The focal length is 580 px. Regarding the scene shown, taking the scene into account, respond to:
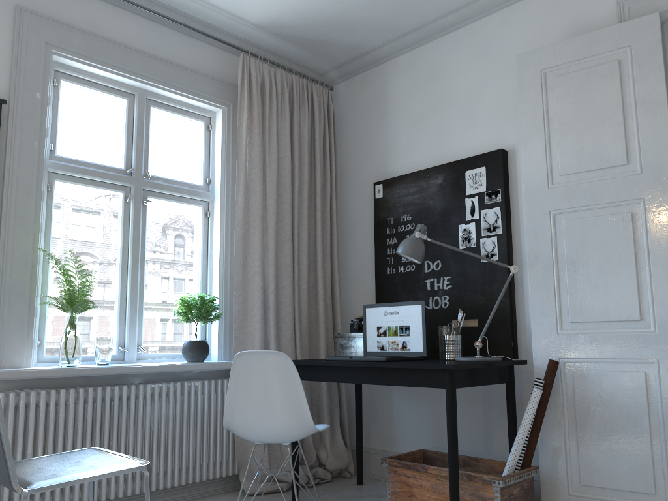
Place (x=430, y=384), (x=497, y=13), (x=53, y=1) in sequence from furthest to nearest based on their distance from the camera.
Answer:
(x=497, y=13), (x=53, y=1), (x=430, y=384)

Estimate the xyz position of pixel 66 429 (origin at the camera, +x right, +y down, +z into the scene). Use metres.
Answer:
(-1.27, 0.80, 2.74)

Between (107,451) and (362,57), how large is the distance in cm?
298

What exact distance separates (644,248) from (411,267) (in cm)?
133

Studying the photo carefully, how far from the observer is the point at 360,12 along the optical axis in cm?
347

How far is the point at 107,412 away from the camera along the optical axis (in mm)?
2849

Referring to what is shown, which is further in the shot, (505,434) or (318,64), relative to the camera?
(318,64)

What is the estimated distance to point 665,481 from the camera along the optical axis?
2451 mm

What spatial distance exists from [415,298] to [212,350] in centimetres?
128

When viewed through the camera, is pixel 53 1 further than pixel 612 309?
Yes

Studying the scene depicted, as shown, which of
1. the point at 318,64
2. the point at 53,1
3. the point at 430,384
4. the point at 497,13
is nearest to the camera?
the point at 430,384

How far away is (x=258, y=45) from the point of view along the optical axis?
3.84 m

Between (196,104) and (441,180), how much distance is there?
160 cm

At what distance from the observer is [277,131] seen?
3738 mm

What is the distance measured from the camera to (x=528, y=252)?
2898mm

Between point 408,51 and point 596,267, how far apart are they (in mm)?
1940

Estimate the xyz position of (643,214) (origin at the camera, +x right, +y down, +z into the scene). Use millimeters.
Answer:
(1396, -211, 2609)

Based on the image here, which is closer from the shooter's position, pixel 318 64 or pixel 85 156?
pixel 85 156

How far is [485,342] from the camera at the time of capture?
124 inches

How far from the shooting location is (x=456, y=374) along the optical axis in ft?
8.36

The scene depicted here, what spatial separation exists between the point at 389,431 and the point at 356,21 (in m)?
2.56

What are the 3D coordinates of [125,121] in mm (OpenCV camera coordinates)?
(-1206, -807, 3347)

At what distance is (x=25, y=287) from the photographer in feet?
9.05
